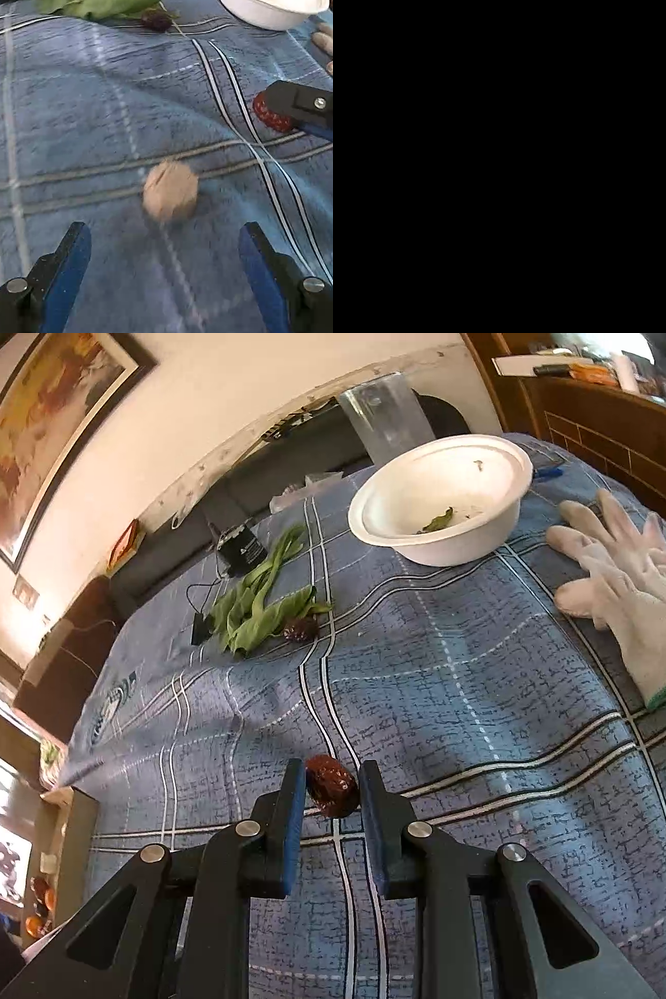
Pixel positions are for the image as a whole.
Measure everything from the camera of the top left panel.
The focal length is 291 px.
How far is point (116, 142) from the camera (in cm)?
16.3
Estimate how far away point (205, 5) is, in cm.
29.0
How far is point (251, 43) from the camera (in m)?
0.249
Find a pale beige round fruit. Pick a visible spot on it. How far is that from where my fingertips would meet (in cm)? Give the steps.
Where the fingertips would meet: at (165, 227), depth: about 13.1 cm
Pale beige round fruit: at (170, 191), depth: about 13.7 cm
Ahead = object depth - fingertip depth = 13.7 - 13.1 = 0.6 cm
Right of the fingertips: about 0.3 cm
Down from the fingertips: about -1.6 cm
Straight-line distance = sqrt(ahead^2 + right^2 + down^2) = sqrt(0.6^2 + 0.3^2 + (-1.6)^2) = 1.7 cm
